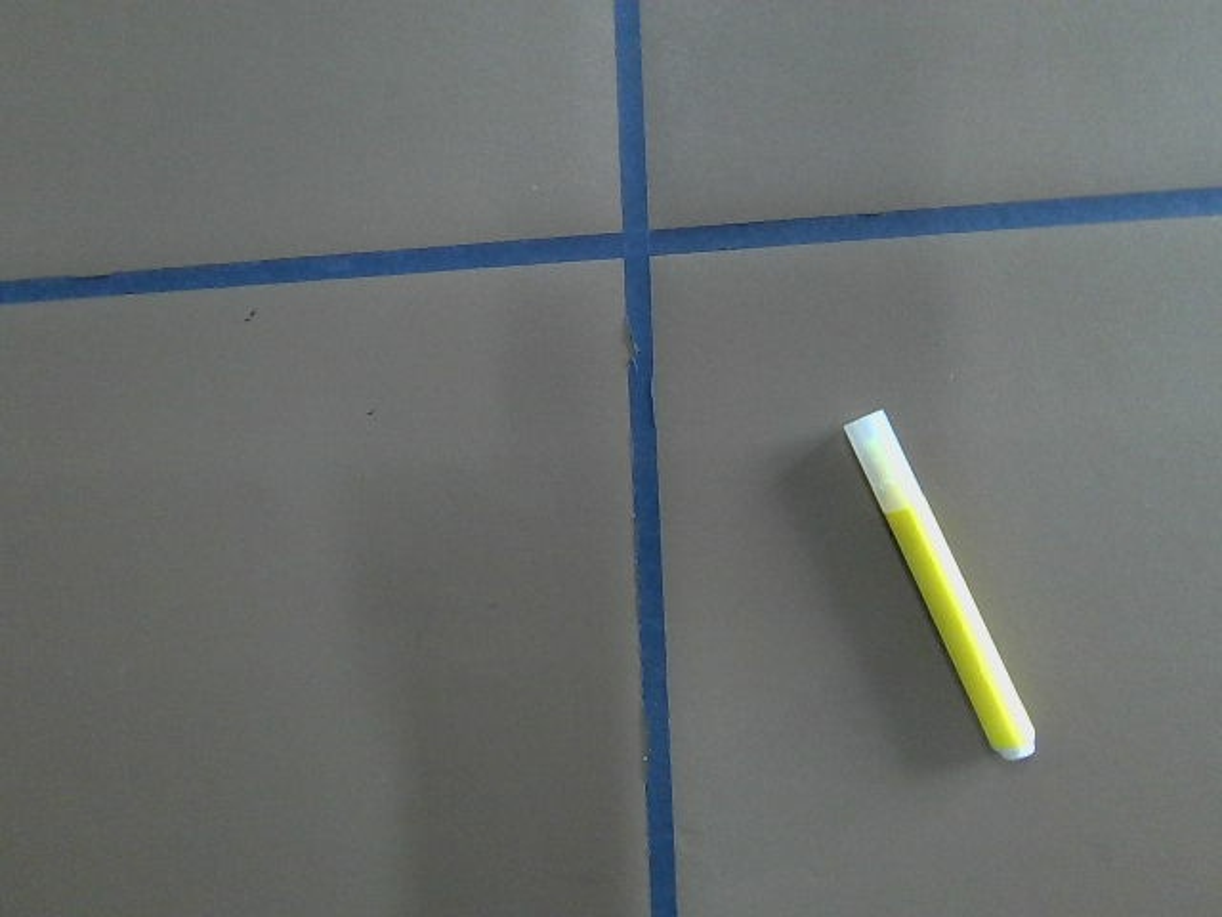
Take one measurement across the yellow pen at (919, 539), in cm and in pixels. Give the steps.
Real span ~ 13.3 cm
Edge pixels: (862, 418), (1021, 757)
Span in the image = sqrt((1021 - 862)**2 + (757 - 418)**2) = 374 px
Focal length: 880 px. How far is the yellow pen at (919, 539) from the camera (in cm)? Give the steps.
Distance from the camera = focal length * real span / span in the image = 880 * 13.3 / 374 = 31.3 cm
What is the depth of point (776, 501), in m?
0.33
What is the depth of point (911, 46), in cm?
33.4
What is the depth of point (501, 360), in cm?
34.8
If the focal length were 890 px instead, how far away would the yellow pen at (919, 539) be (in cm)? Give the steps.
Distance from the camera = focal length * real span / span in the image = 890 * 13.3 / 374 = 31.6 cm
